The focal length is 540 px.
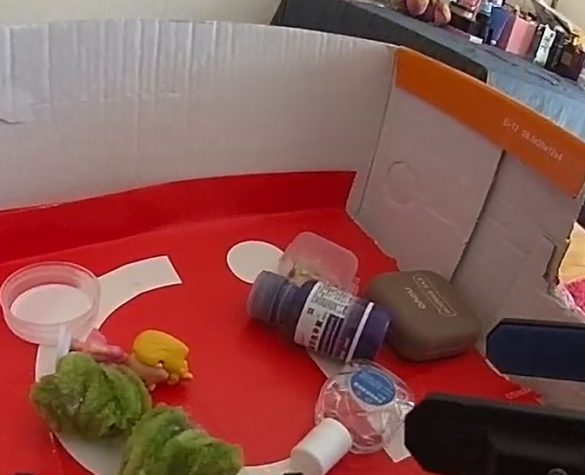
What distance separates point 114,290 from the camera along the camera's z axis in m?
0.221

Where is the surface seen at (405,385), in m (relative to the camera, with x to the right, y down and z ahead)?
(0.045, 0.054, 0.197)

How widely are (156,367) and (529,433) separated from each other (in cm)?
12.3

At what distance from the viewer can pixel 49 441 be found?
0.490 ft

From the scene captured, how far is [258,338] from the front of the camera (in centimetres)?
21.9

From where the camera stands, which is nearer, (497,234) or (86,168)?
(86,168)

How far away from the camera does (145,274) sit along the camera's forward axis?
0.772ft

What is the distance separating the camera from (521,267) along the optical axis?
0.237 m

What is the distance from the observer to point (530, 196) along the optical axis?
229mm

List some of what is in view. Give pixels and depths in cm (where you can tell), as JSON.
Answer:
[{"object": "round clear dish", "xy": [50, 300]}, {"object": "clear dropper bottle", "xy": [362, 407]}, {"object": "purple bottle", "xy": [315, 313], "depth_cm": 20.8}, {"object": "yellow figurine", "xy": [162, 353], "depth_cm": 17.5}, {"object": "brown eye-shadow case", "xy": [428, 313], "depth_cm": 23.1}, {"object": "small clear box", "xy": [315, 256]}]

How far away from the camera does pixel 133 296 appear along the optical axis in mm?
221

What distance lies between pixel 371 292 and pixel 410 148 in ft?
0.301

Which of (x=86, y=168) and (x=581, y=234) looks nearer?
(x=86, y=168)

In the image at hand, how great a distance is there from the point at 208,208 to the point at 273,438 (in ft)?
0.433

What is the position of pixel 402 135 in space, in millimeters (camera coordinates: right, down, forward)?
(62, -58, 291)

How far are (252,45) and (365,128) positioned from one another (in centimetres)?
8.5

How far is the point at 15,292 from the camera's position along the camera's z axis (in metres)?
0.195

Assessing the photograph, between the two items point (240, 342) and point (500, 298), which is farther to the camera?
point (500, 298)
